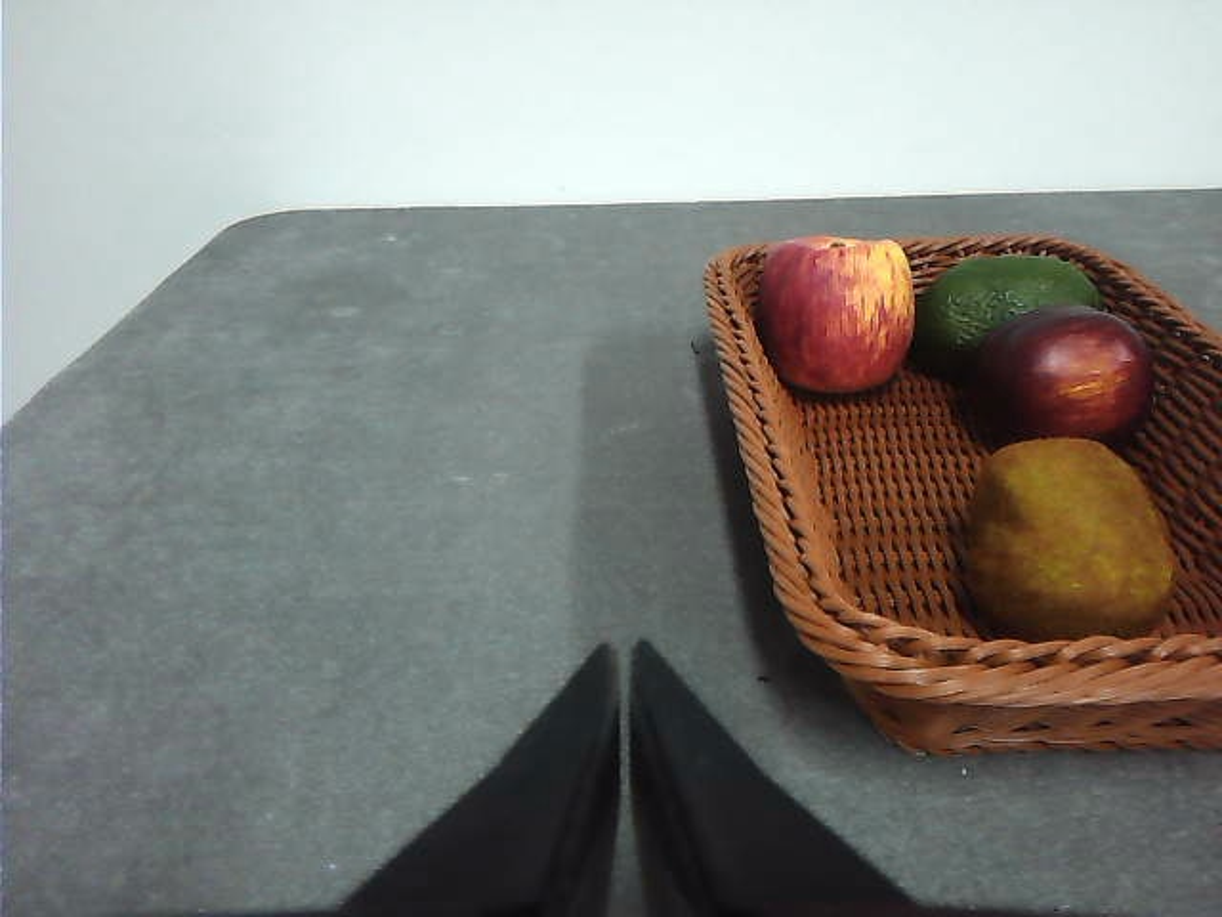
> Reading the image from left to right, which do you come to first, the golden oval fruit or the apple?
the apple
> Taking x as the pixel column, increasing rightward, which object would argmin over x return: the golden oval fruit or the apple?
the apple
> Printing this photo line by line beginning at the top, would the apple start printing later than the golden oval fruit?
no
> Would the avocado-like fruit near (999, 300) mostly fit inside a crop of the image's left half?
no
